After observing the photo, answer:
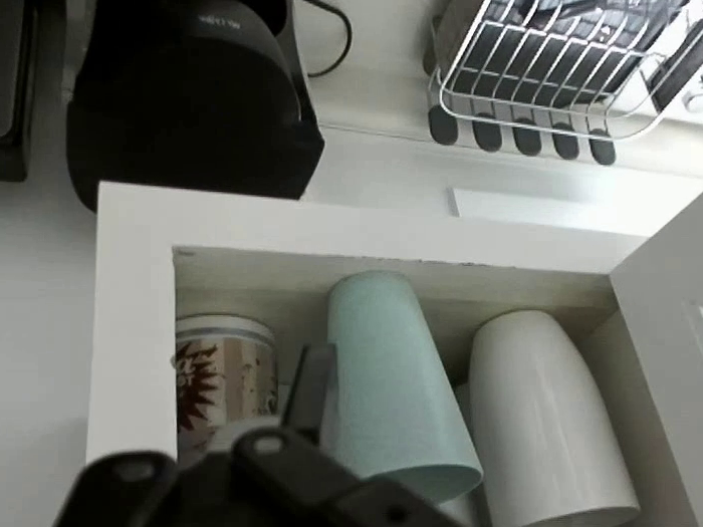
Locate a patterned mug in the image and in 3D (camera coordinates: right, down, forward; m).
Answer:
(225, 371), at (-0.076, 0.066, 0.453)

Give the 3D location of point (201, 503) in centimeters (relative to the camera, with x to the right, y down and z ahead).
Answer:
(-2.2, 3.6, 11.1)

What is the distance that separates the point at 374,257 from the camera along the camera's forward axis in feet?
1.451

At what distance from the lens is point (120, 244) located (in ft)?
1.281

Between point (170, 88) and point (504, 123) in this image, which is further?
point (504, 123)

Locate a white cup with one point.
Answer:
(542, 423)

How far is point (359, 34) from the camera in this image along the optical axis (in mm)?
943

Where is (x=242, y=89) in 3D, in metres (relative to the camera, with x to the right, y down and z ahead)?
(-0.085, -0.136, 0.588)

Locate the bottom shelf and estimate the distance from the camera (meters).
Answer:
(250,281), 0.440 meters

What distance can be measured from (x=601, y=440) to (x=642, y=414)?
5.2 cm

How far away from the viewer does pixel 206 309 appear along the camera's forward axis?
0.461 m

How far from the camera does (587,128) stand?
1.028 meters

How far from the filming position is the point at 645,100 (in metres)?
1.039

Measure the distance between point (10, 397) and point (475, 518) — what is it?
1.369 ft

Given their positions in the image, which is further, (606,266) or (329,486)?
(606,266)

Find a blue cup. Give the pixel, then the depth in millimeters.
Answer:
(393, 382), 401 millimeters

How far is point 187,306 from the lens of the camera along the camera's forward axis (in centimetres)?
45.3

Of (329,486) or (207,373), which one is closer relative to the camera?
(329,486)

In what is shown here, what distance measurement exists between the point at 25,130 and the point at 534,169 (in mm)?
636

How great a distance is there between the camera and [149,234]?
39.9 centimetres

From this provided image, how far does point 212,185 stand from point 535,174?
512 millimetres
